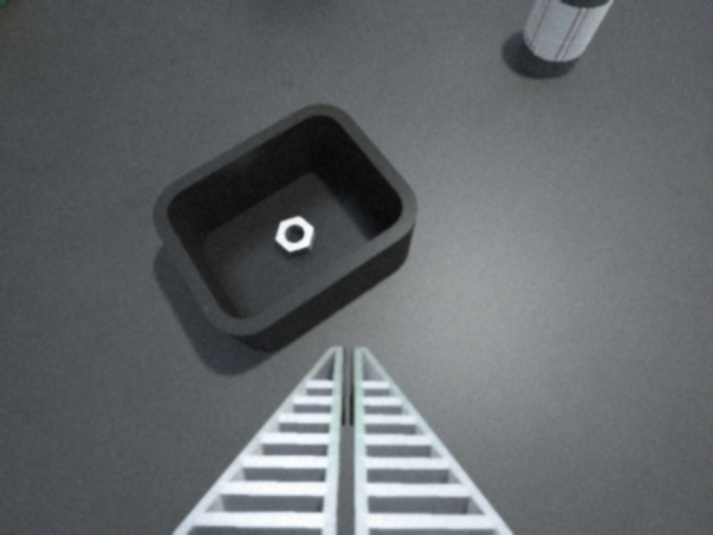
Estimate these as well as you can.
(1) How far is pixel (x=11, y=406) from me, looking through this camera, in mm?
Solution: 234
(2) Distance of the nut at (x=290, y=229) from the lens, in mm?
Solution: 255
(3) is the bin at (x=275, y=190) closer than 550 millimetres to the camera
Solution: yes
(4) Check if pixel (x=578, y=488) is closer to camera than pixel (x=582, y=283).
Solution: yes
